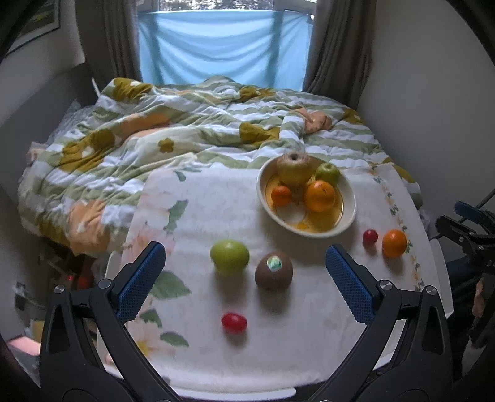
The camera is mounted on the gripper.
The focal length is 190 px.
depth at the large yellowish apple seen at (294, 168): 0.330 m
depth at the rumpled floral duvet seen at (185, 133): 0.714 m
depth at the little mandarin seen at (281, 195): 0.322 m
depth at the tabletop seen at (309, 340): 0.199 m
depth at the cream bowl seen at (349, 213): 0.316 m
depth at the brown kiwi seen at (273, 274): 0.231 m
